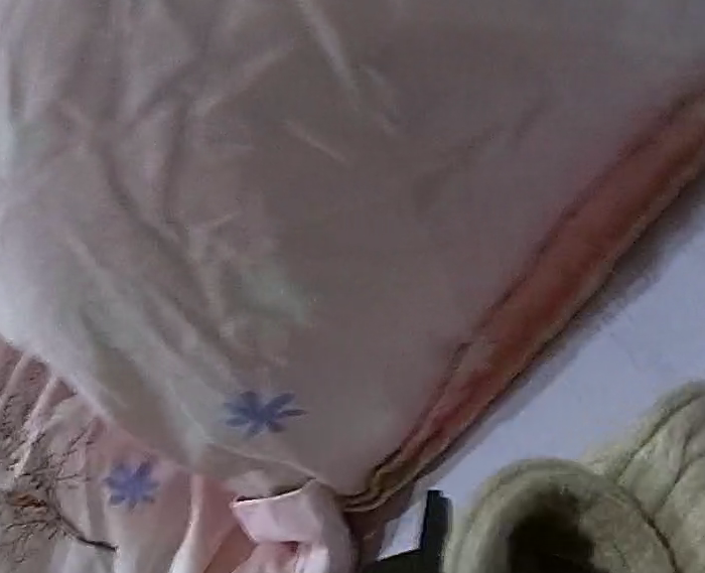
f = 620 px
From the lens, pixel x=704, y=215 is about 12 cm away.
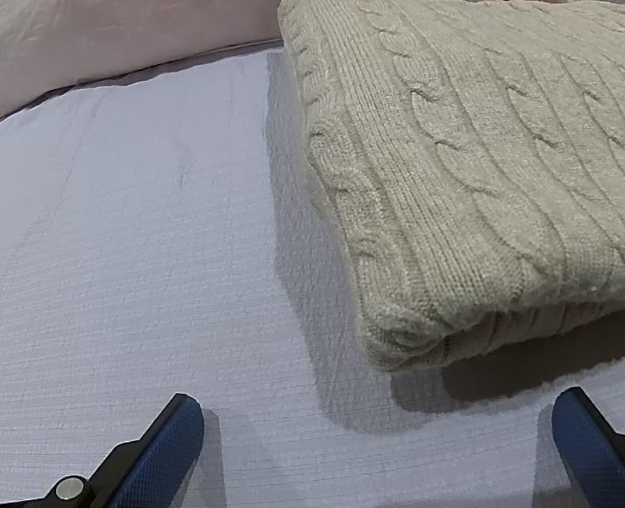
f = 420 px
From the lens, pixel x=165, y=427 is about 9 cm away.
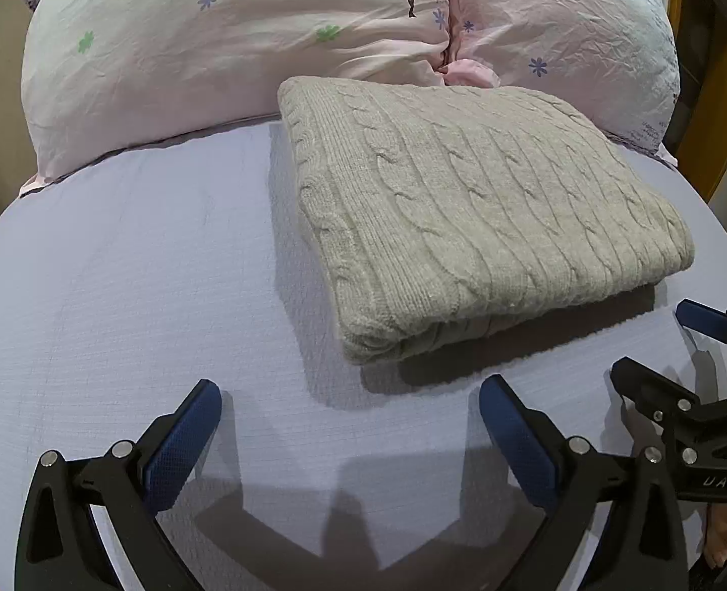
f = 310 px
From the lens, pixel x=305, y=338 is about 13 cm away.
